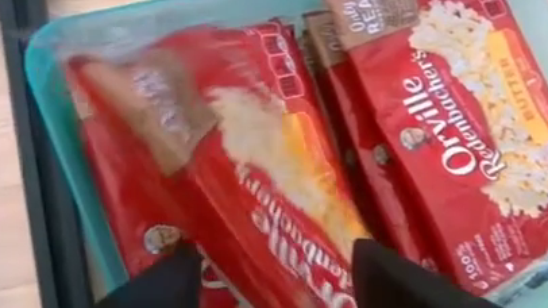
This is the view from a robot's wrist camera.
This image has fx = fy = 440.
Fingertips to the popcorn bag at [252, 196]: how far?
The gap is 54 mm.
